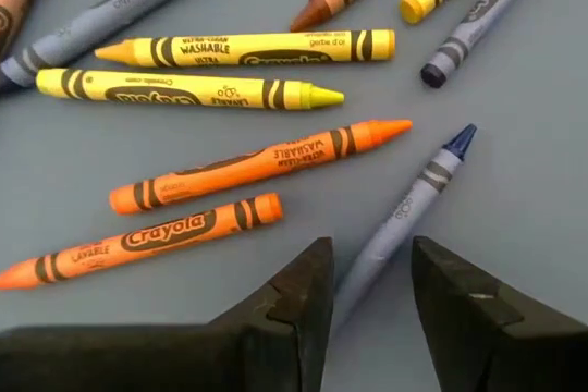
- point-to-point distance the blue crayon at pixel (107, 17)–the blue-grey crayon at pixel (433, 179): 112 mm
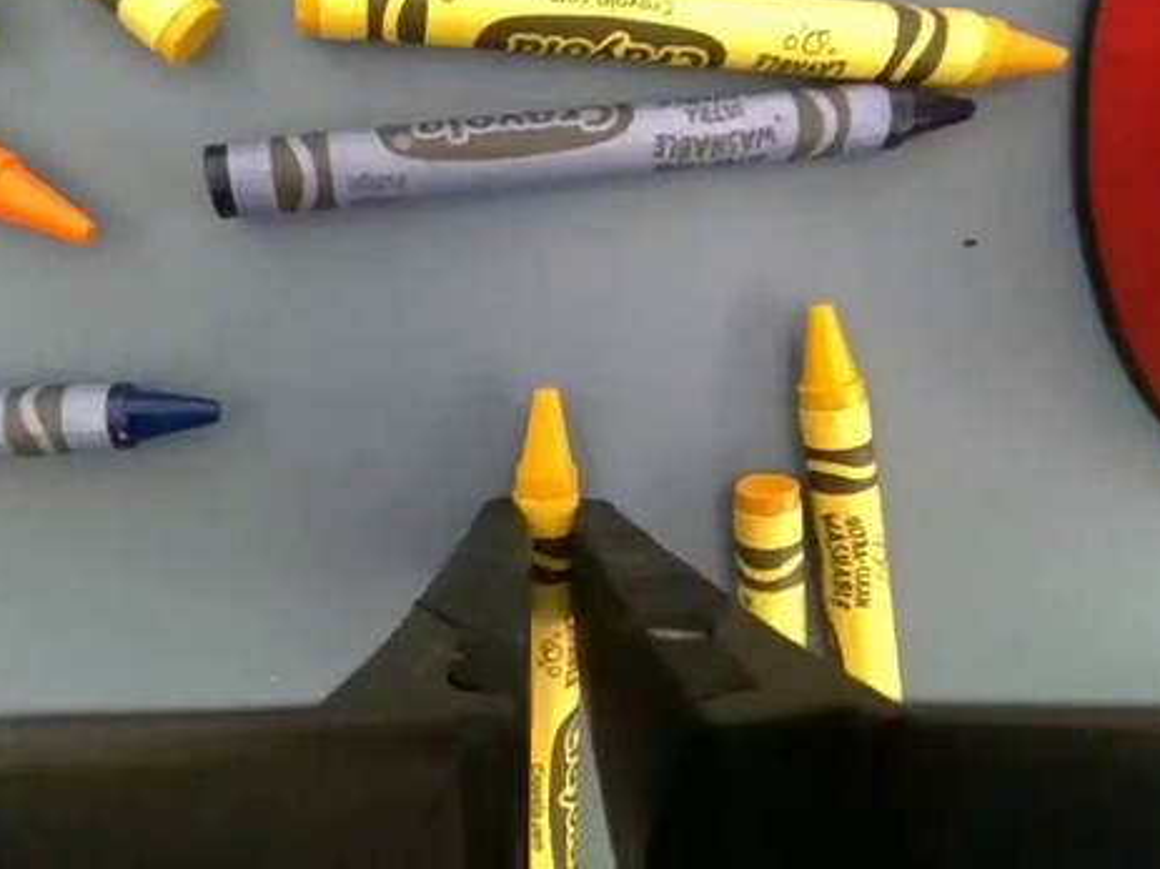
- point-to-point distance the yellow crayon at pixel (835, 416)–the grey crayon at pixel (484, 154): 55 mm
